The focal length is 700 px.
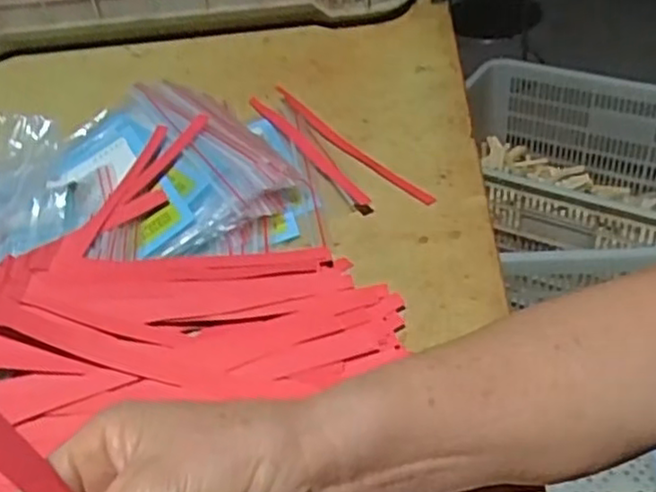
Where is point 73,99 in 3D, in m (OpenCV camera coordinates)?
(-0.257, -0.147, 0.709)

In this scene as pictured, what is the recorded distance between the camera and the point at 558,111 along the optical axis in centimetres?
151.3

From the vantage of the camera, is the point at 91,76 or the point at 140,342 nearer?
the point at 140,342

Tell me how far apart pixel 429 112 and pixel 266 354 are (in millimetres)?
284

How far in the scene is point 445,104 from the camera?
0.59 m

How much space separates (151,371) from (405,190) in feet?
0.76

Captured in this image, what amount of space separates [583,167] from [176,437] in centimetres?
148.7

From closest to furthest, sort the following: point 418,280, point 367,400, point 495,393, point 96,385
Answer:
point 367,400
point 495,393
point 96,385
point 418,280

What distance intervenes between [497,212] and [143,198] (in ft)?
3.20

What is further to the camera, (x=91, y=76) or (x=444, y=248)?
(x=91, y=76)

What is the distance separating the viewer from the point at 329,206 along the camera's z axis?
1.674 ft

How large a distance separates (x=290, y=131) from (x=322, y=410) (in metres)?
0.35

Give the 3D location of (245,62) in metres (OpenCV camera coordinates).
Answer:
(-0.079, -0.175, 0.670)

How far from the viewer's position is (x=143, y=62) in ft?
2.31

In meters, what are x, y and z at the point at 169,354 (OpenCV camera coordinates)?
(-0.090, 0.062, 0.400)

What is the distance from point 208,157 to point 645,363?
316 mm

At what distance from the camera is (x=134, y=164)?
0.53 meters

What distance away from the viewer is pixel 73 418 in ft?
1.23

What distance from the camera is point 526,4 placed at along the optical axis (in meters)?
2.12

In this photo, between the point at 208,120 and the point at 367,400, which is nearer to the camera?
the point at 367,400

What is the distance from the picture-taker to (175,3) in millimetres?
683

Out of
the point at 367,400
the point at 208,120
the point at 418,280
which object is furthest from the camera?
the point at 208,120

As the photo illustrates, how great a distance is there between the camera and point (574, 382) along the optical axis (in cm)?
31.2
